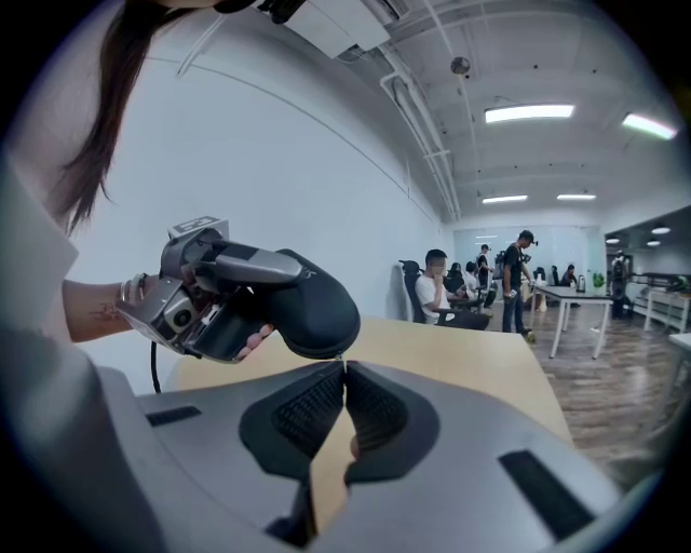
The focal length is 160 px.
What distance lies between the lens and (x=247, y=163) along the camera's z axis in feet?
2.01

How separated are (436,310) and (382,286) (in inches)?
20.53

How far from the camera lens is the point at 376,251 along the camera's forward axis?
1.42 meters

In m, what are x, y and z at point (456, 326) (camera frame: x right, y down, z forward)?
(0.967, 0.420, 1.253)

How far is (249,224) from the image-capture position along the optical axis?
65.3 cm

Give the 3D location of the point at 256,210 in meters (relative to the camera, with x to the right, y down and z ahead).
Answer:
(-0.422, -0.324, 0.671)

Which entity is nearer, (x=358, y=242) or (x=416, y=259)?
(x=358, y=242)

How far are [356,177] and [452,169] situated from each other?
3702 mm

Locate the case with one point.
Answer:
[308,304]

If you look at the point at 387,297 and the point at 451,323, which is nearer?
the point at 451,323

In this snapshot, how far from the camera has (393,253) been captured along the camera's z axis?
1.68m

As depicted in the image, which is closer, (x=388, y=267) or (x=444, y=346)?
(x=444, y=346)

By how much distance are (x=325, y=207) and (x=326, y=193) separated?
103 millimetres

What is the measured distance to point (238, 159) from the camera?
0.57m

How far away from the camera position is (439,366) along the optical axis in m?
0.41

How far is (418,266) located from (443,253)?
12.35 inches

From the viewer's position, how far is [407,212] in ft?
6.63

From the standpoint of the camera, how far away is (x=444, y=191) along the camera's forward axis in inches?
109.70
